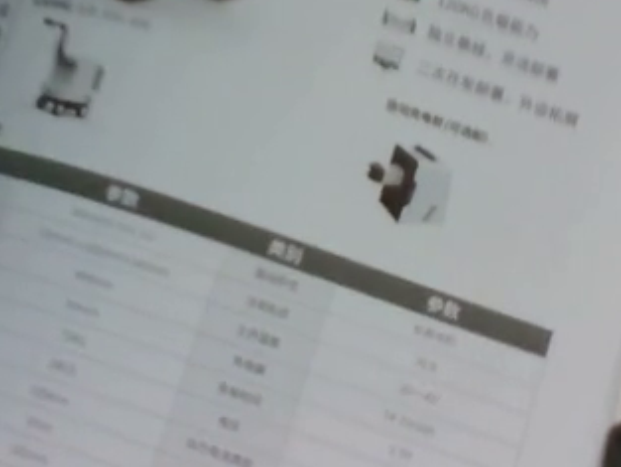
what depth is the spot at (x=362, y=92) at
I'd say 331 millimeters.
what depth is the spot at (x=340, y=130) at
I'd say 329 millimeters.
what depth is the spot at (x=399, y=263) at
I'd say 321 millimeters.
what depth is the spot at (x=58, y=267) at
I'd say 321 millimeters.
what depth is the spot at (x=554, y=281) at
I'd say 321 millimeters.
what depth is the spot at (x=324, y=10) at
I'd say 336 millimeters.
